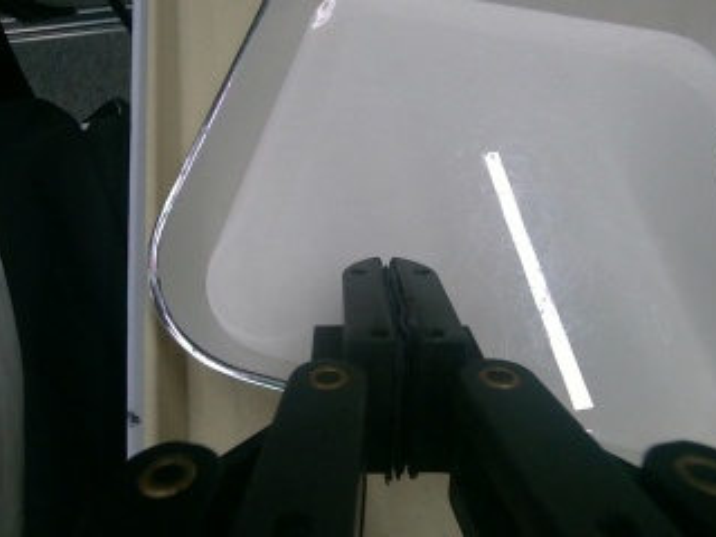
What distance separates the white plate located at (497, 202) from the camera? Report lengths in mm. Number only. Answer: 162
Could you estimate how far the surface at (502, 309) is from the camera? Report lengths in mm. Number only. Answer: 143
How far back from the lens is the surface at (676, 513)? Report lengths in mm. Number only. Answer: 53
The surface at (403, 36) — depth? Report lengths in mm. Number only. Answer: 184
